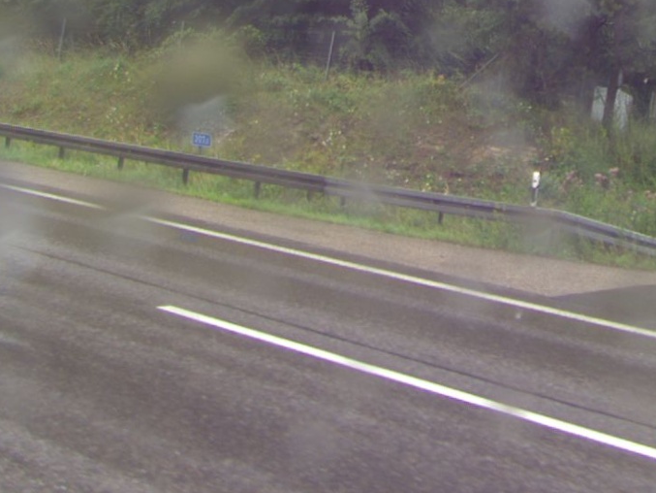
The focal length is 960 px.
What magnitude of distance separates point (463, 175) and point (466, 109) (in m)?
1.97

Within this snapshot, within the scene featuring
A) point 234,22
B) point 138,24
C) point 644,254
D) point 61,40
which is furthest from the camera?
point 61,40

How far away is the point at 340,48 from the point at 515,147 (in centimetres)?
912

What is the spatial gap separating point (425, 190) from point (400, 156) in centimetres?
150

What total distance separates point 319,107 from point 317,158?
66.8 inches

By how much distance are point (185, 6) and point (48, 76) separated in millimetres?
4849

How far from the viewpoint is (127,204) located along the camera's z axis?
14.6m

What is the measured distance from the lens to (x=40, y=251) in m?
9.24

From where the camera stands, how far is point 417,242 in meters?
15.1

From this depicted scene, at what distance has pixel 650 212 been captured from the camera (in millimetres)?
15749

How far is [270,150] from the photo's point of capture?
20.7 m

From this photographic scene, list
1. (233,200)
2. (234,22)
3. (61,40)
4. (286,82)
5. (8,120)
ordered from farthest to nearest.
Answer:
(61,40) → (234,22) → (8,120) → (286,82) → (233,200)

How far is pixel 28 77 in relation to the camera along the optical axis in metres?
27.2

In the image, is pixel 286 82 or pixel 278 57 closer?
pixel 286 82

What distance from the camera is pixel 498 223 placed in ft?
53.2

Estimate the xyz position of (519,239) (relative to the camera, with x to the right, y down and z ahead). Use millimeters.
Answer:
(3254, -111, 16010)

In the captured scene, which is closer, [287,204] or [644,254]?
[644,254]

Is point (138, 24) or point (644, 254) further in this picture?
point (138, 24)

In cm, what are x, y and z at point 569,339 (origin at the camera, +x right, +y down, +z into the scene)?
(485, 178, 1898)

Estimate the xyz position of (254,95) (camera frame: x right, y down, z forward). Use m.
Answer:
(-1.69, -3.39, 22.51)

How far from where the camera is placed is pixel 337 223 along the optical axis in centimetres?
1675

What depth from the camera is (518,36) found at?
2019 centimetres

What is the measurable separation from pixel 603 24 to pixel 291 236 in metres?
10.3
